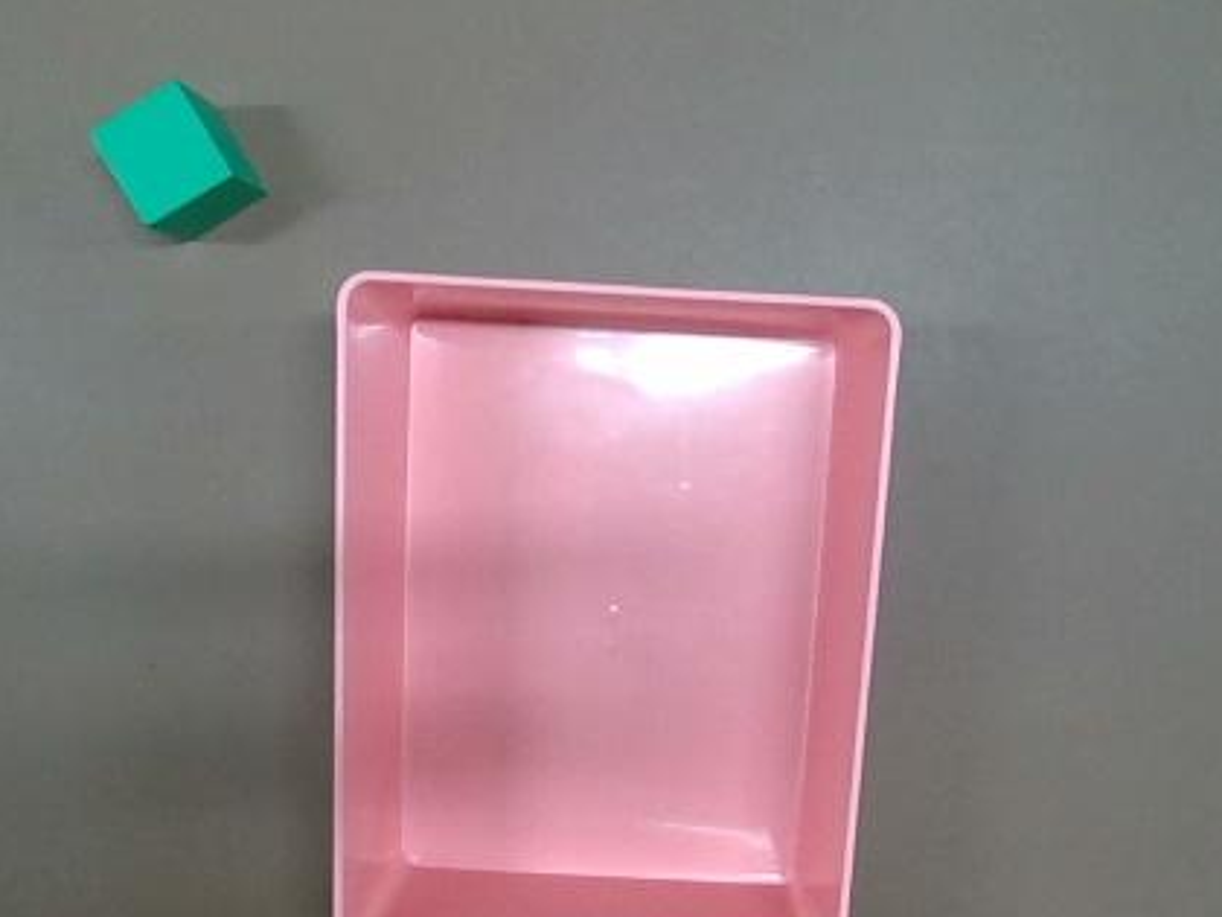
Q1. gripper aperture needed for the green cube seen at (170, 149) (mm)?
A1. 60 mm, roughly.

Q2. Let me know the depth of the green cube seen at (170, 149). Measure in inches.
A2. Looks like 20.5 in.

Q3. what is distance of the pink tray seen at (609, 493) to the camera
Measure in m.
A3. Roughly 0.597 m.

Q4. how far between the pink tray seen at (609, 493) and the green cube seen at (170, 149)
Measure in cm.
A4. Roughly 26.5 cm.

